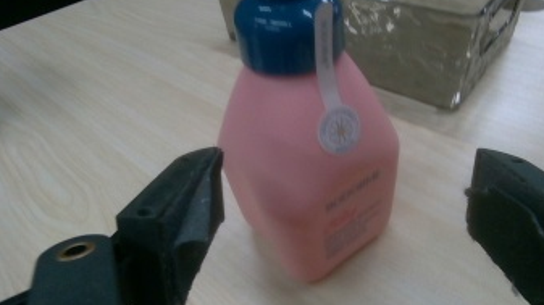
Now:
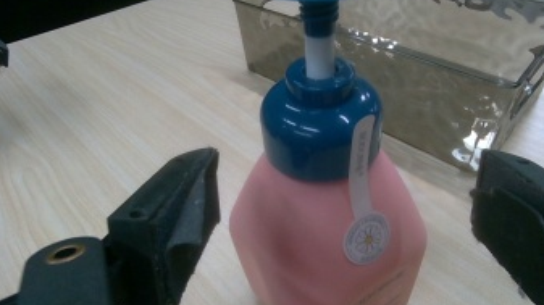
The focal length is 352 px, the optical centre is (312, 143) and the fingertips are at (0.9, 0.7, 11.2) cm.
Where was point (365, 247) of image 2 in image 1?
[338, 138]
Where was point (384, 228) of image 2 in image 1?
[355, 121]
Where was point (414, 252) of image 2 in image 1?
[387, 154]
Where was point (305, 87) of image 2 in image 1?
out of view
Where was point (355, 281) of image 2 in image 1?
[333, 173]
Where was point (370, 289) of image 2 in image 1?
[348, 185]
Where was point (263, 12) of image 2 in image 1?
out of view
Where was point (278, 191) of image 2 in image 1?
[257, 94]
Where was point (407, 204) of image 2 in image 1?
[375, 105]
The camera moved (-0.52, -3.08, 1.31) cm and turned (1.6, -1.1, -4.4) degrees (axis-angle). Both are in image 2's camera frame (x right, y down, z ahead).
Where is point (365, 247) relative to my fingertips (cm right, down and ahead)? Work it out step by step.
In image 1: (338, 138)
Lens distortion: small
Without the rotation = (338, 138) rotated by (-1.6, 1.1, 4.4) degrees = (345, 150)
Parallax in y = 150 - 247 = -97 px
Pixels from centre = 150 - 143 = 7 px
Depth = (focal length · move down - pixels from centre · move ahead) / parallax = (352 · (-3.08) - 7 · 1.31) / (-97) = (-1084.16 - 9.17) / (-97) = -1093.33 / (-97) = 11.3 cm
Right of the camera = (x - centre x) · depth / focal length = (365 - 312) · 11.3 / 352 = 1.7 cm
Down from the camera = (y - centre y) · depth / focal length = (247 - 143) · 11.3 / 352 = 3.3 cm
From the fingertips = (right, down, depth) - fingertips = (1.7, 3.3, 11.3) - (0.9, 0.7, 11.2) = (0.8, 2.6, 0.1) cm
If I closed now, would that point be between the fingertips? no
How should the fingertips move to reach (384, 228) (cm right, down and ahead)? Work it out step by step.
In image 1: (355, 121)
Lens distortion: small
Without the rotation = (355, 121) rotated by (-1.6, 1.1, 4.4) degrees = (363, 134)
Parallax in y = 134 - 228 = -94 px
Pixels from centre = 134 - 143 = -9 px
Depth = (focal length · move down - pixels from centre · move ahead) / parallax = (352 · (-3.08) - (-9) · 1.31) / (-94) = (-1084.16 - (-11.79)) / (-94) = -1072.37 / (-94) = 11.4 cm
Right of the camera = (x - centre x) · depth / focal length = (384 - 312) · 11.4 / 352 = 2.3 cm
Down from the camera = (y - centre y) · depth / focal length = (228 - 143) · 11.4 / 352 = 2.8 cm
From the fingertips = (right, down, depth) - fingertips = (2.3, 2.8, 11.4) - (0.9, 0.7, 11.2) = (1.4, 2.1, 0.2) cm
If I closed now, would that point be between the fingertips? no
